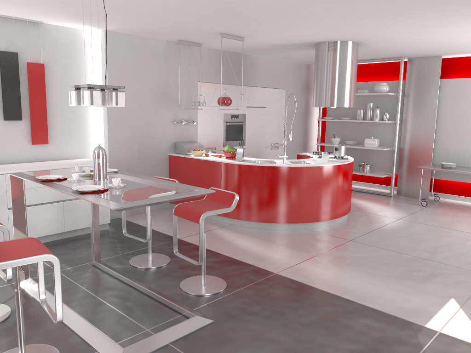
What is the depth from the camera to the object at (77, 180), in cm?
319.2
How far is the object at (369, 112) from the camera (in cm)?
784.9
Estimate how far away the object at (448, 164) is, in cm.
693.7
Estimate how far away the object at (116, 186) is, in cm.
298.1
